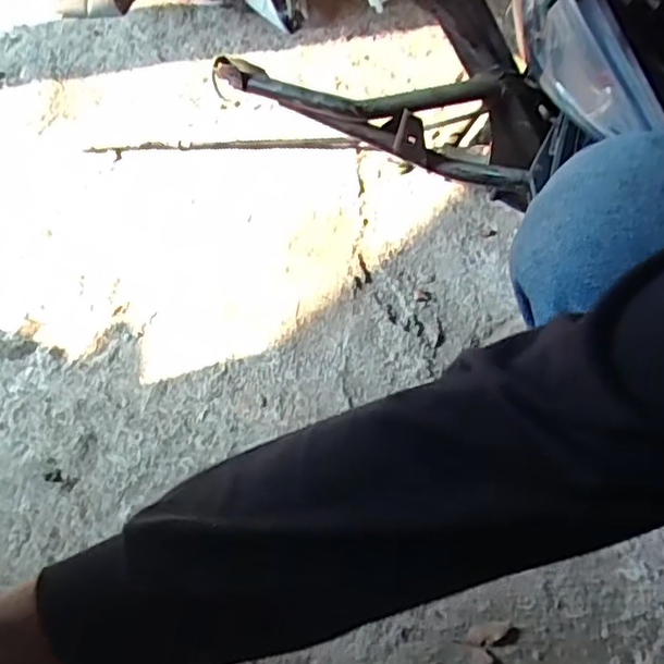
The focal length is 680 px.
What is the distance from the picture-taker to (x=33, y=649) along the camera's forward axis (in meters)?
0.291

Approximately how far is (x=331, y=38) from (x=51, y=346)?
0.532 metres

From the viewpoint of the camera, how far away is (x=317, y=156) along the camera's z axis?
78.5 centimetres

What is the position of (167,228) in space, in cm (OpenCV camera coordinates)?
(-19.0, -12.0, 77.7)

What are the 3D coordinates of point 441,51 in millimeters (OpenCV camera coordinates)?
(137, -352, 848)

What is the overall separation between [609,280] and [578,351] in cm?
8.2

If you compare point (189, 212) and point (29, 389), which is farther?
point (189, 212)

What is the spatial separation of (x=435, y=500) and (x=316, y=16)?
0.824 meters

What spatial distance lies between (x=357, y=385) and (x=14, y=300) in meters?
0.387

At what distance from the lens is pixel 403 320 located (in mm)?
668

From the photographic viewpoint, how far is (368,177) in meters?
0.775

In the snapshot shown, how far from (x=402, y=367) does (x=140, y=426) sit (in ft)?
0.825

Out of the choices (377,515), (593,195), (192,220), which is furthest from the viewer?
(192,220)

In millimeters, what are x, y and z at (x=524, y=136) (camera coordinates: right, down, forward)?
(176, -179, 620)

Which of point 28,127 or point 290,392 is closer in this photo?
point 290,392

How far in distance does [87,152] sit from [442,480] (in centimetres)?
73.5

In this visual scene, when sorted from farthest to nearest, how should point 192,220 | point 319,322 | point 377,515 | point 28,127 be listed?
point 28,127
point 192,220
point 319,322
point 377,515

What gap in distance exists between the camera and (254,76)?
621mm

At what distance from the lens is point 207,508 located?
10.75 inches

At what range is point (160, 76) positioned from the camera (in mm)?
892

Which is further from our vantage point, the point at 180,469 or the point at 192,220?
the point at 192,220

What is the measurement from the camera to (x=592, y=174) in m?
0.313

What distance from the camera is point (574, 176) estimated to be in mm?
318
